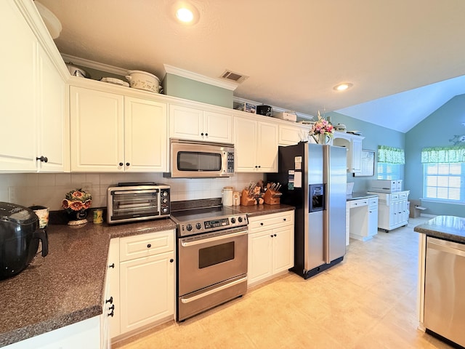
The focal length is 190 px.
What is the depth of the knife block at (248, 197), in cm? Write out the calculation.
Endpoints: (246, 189), (246, 206)
Physical size ≈ 24.9 cm
Apparent size = 206 − 189 = 17 px
Depth = focal length × physical size / apparent size = 190 × 24.9 / 17 = 278.3 cm
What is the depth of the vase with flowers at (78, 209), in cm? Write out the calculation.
Endpoints: (77, 188), (77, 225)
Physical size ≈ 33.8 cm
Apparent size = 225 − 188 = 37 px
Depth = focal length × physical size / apparent size = 190 × 33.8 / 37 = 173.6 cm
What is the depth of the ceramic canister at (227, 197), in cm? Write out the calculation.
Endpoints: (227, 186), (227, 206)
Physical size ≈ 28.6 cm
Apparent size = 206 − 186 = 20 px
Depth = focal length × physical size / apparent size = 190 × 28.6 / 20 = 271.7 cm
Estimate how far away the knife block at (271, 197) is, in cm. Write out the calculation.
Endpoints: (263, 196), (280, 196)
Physical size ≈ 26.2 cm
Apparent size = 280 − 263 = 17 px
Depth = focal length × physical size / apparent size = 190 × 26.2 / 17 = 292.8 cm
